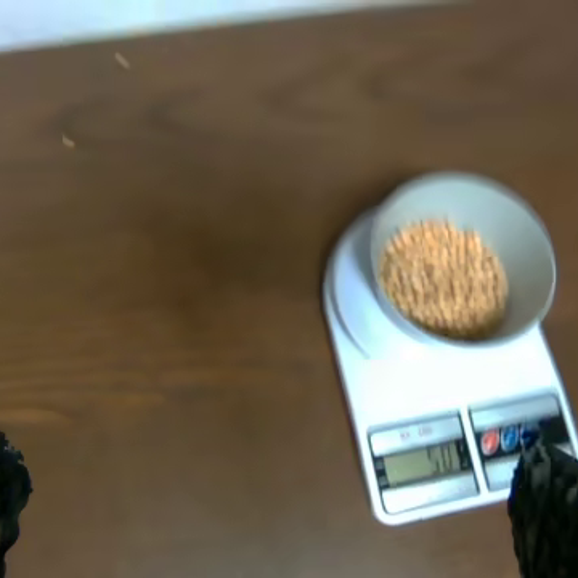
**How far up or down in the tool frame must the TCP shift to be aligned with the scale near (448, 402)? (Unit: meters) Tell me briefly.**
Shift 0.159 m down.

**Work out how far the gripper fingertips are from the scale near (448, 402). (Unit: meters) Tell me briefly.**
0.300 m, roughly.

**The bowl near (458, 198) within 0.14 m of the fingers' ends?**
No

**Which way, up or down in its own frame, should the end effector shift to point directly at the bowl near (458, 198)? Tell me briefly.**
It's down.

